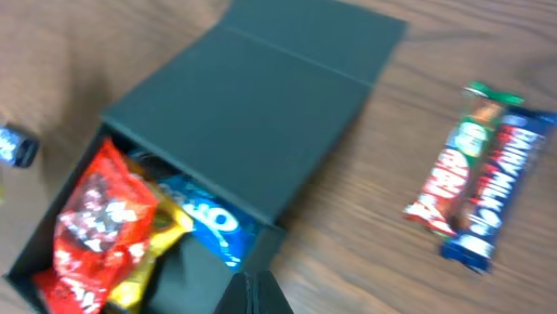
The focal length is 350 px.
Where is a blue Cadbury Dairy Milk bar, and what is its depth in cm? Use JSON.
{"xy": [528, 126], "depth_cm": 28.4}
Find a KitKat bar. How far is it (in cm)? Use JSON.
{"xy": [432, 210], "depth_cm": 29.0}
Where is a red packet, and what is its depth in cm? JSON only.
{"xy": [107, 213], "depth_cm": 31.2}
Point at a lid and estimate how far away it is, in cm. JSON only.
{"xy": [242, 112], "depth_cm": 33.2}
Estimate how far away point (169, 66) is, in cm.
37.6
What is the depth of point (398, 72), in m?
0.345
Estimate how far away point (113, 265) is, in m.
0.323
